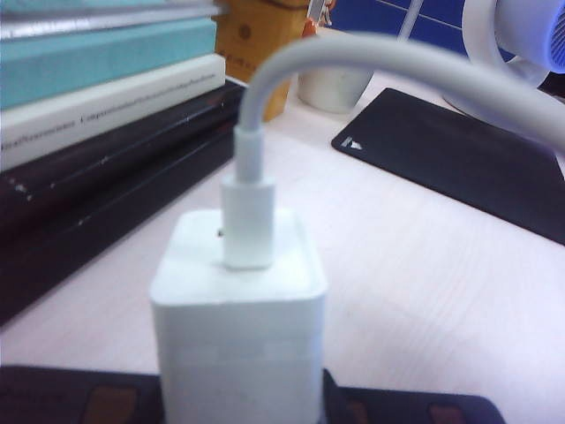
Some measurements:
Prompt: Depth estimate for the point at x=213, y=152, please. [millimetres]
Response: 318 mm

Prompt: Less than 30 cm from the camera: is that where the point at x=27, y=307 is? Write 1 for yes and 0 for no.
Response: 1

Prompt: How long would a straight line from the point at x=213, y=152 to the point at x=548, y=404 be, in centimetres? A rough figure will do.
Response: 27 cm

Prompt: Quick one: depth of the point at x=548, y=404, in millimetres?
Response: 222 mm

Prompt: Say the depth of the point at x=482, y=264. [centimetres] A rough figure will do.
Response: 32 cm

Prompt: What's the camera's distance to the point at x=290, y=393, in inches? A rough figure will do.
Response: 3 in

